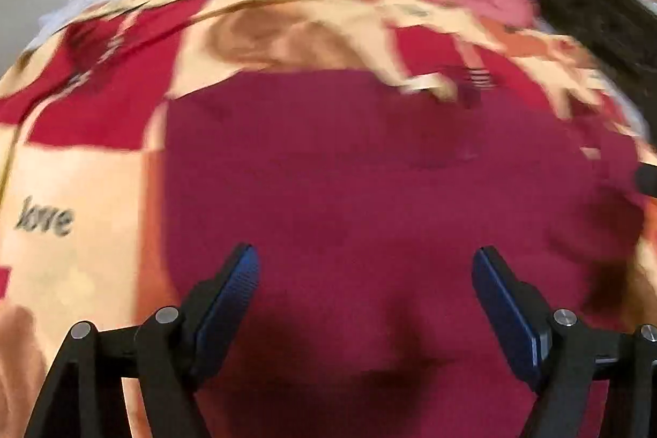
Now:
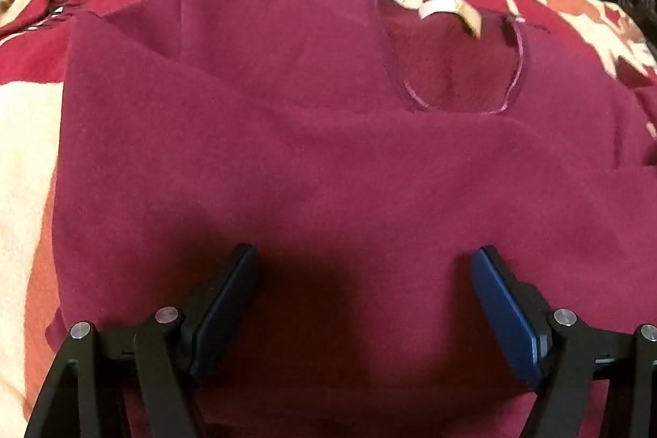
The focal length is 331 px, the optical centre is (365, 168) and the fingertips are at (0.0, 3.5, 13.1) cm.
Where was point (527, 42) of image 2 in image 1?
[487, 103]
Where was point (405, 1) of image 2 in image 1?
[386, 73]
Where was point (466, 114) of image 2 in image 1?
[441, 161]
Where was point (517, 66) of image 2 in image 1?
[480, 122]
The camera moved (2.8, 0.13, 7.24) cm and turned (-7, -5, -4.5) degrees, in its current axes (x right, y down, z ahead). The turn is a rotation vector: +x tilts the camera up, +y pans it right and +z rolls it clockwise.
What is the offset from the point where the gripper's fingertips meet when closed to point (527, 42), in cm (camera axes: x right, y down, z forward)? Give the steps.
Match in image 1: (487, 103)
Lens distortion: too large to triangulate
Depth by eye ≈ 19.0 cm
Right of the camera ≈ 10.8 cm
Down from the camera ≈ -8.4 cm
From the fingertips = (right, down, depth) - fingertips = (10.8, -8.4, 19.0) - (0.0, 3.5, 13.1) = (10.8, -11.9, 5.9) cm
Between the fingers? no
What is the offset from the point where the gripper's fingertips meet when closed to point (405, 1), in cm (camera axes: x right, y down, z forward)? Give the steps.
Match in image 1: (386, 73)
Lens distortion: too large to triangulate
Depth by eye ≈ 28.2 cm
Right of the camera ≈ 3.8 cm
Down from the camera ≈ -15.7 cm
From the fingertips = (right, down, depth) - fingertips = (3.8, -15.7, 28.2) - (0.0, 3.5, 13.1) = (3.8, -19.2, 15.1) cm
Between the fingers? no
